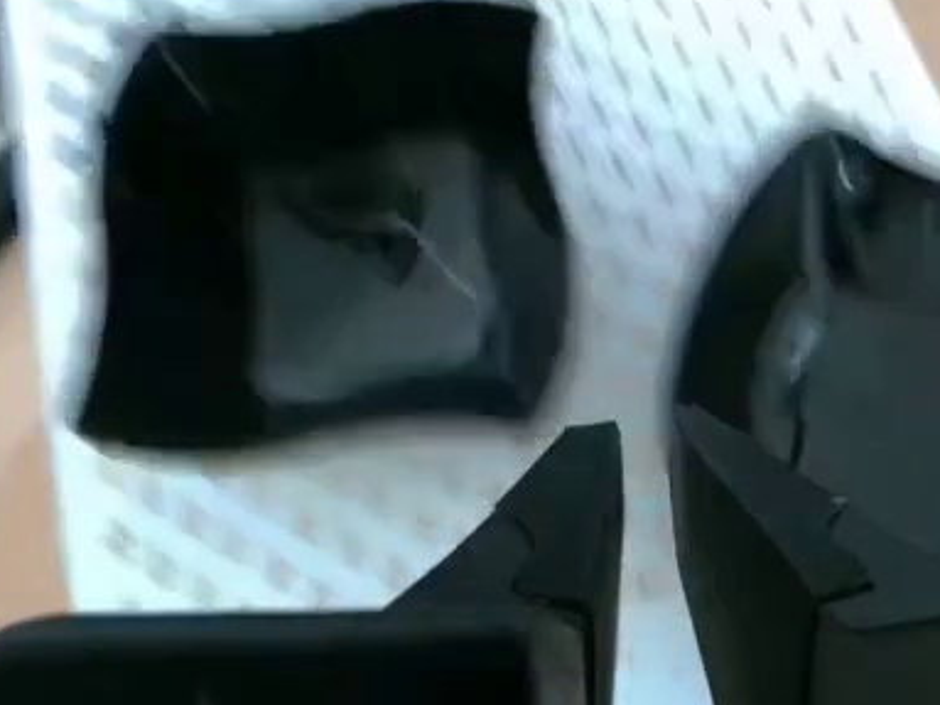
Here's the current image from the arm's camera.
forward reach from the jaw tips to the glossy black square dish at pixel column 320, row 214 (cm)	7
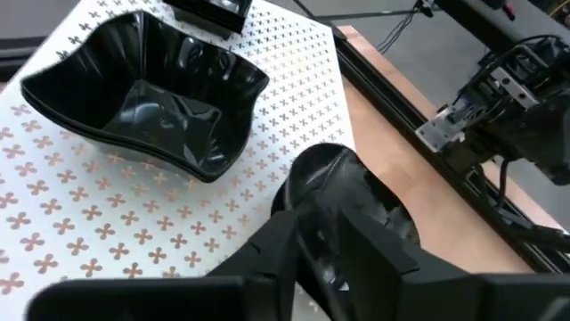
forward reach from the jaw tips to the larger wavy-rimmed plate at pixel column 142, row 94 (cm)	8
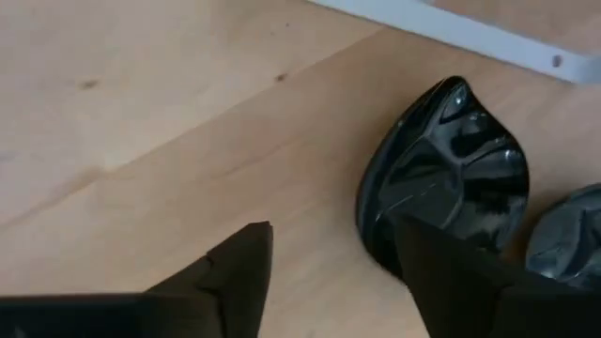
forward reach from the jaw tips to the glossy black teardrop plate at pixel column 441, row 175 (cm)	3
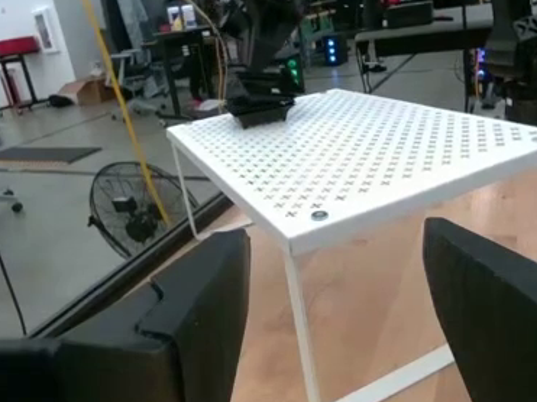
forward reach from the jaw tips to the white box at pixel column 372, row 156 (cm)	21
